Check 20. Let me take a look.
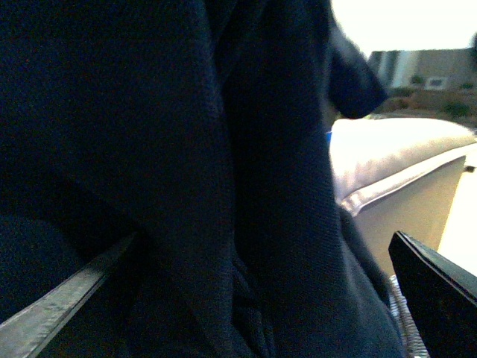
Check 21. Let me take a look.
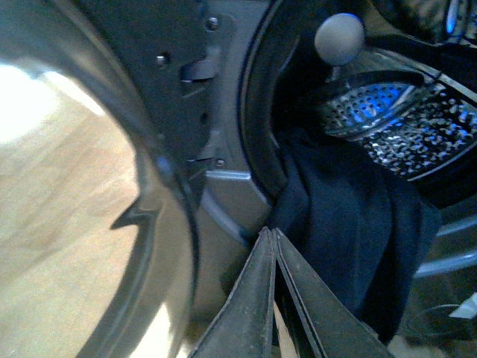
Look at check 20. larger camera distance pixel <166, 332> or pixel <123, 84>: pixel <166, 332>
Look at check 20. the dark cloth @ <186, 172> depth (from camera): 6.7 centimeters
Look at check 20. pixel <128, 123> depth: 6.7 centimeters
